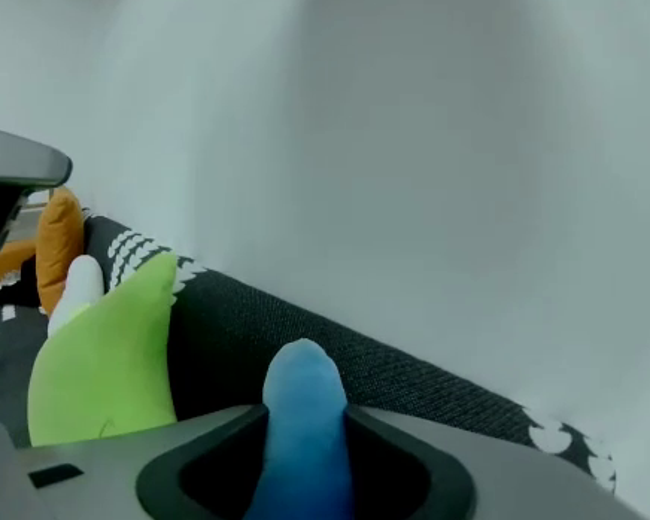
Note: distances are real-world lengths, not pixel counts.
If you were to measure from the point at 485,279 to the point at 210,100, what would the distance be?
383 mm

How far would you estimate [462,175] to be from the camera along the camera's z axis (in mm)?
154

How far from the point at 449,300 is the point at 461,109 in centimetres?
14.8

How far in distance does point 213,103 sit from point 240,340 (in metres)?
0.312

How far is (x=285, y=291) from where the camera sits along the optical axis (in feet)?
0.782

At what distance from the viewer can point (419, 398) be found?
0.146 metres

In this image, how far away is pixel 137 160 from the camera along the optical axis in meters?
0.397

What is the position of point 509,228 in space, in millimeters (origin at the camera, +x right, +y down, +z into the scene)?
(134, -27, 142)

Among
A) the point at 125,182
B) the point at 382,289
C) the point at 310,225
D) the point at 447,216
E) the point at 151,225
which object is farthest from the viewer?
the point at 125,182

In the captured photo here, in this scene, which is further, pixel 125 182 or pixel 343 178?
pixel 125 182

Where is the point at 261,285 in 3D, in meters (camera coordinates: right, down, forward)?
(-0.074, 0.029, 0.253)

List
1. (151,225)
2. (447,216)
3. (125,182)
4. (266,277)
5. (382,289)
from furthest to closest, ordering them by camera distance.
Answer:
(125,182), (151,225), (266,277), (382,289), (447,216)

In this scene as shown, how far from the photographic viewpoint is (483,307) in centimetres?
15.4

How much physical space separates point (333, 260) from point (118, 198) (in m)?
0.639

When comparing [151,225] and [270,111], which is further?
[151,225]

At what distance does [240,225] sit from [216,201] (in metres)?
0.057

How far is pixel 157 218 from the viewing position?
1.170 feet

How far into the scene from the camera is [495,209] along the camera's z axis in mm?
146

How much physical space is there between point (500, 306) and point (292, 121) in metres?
0.248

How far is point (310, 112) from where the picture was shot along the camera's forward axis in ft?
0.670

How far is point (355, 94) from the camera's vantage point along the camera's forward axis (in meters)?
0.183

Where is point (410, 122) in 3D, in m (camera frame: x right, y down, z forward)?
(0.069, -0.111, 0.167)

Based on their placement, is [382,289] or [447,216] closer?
[447,216]
